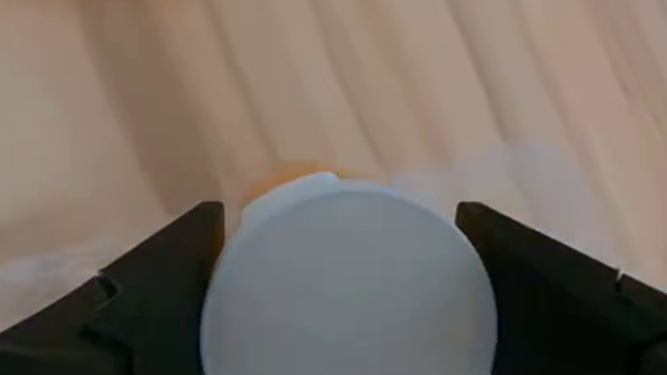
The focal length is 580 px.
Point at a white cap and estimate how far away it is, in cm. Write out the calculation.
Position in the image: (348, 291)
Endpoints: (205, 302), (494, 302)
Apparent span = 494 - 205 = 289 px
Physical span ~ 4.2 cm
Depth = focal length * physical span / apparent span = 580 * 4.2 / 289 = 8.4 cm
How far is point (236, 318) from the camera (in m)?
0.080
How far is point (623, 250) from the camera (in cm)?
25.0
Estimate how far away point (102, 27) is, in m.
0.228
